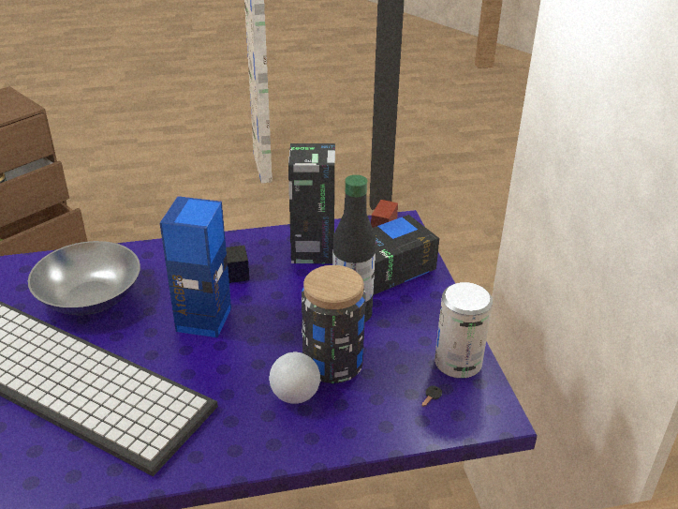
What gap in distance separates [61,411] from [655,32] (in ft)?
2.886

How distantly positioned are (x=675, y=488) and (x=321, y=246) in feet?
3.878

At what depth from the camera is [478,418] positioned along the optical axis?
1025mm

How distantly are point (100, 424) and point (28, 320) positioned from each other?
24.8cm

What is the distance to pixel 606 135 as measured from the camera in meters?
1.104

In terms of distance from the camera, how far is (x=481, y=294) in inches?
40.84

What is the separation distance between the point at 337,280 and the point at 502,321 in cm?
64.5

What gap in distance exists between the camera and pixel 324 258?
128.2 cm

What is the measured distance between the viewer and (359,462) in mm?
965

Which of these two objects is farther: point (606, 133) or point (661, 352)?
point (606, 133)

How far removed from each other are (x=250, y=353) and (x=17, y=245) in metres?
1.188

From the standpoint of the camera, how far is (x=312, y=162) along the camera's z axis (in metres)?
1.185

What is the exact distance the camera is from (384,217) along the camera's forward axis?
134.6cm

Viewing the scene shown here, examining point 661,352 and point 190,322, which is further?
point 190,322

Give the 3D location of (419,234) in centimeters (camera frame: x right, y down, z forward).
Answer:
(12.7, -3.1, 125.0)

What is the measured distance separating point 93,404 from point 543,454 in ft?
2.727

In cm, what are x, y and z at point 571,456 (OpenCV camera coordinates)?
(39.2, 34.1, 132.9)

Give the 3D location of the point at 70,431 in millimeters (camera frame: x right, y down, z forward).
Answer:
(-338, 223, 991)

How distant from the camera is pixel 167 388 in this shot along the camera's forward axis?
103.8 centimetres

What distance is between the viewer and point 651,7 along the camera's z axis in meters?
0.968
